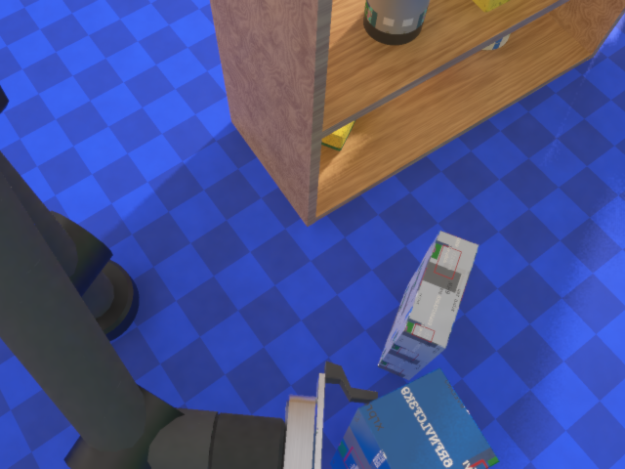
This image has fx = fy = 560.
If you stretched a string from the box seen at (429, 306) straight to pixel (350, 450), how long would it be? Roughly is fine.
Approximately 136mm.
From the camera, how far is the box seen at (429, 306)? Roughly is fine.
The box seen at (429, 306) sits about 478mm away.
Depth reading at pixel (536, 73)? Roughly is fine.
I'd say 771mm.
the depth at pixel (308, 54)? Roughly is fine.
It's about 417mm away.
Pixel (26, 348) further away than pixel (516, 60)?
no
